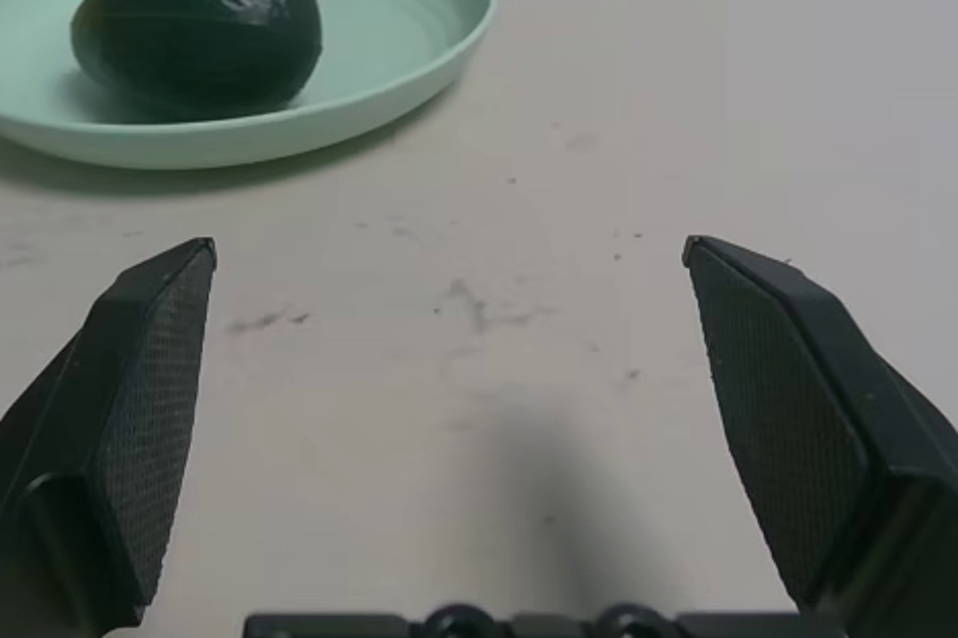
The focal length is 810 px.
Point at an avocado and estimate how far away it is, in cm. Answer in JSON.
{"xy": [195, 25], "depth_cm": 21.2}
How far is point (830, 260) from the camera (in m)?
0.193
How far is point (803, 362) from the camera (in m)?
0.092
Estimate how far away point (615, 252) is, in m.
0.198
